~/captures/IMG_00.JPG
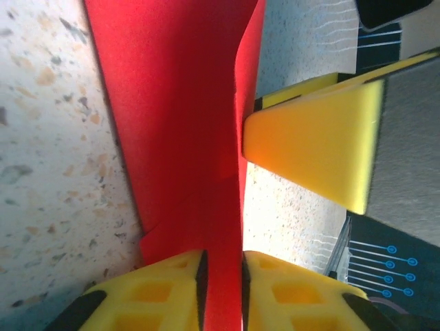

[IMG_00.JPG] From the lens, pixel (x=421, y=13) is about 11.5 centimetres away.
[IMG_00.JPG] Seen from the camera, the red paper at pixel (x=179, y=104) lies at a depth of 8.1 centimetres.
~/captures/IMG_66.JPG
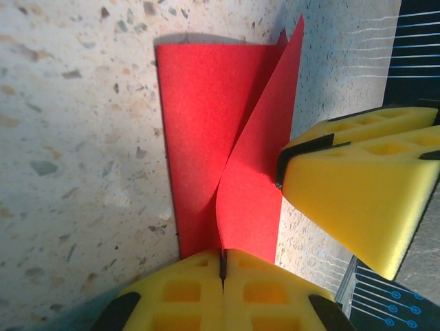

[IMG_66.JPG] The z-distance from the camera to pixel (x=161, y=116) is 6.8 centimetres.
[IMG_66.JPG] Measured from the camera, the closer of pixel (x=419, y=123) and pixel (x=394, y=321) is pixel (x=419, y=123).
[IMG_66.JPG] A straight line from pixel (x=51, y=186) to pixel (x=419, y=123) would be 12.1 centimetres long.
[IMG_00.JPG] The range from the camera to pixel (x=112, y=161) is 7.6 centimetres.
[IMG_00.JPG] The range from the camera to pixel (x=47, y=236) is 6.2 centimetres.
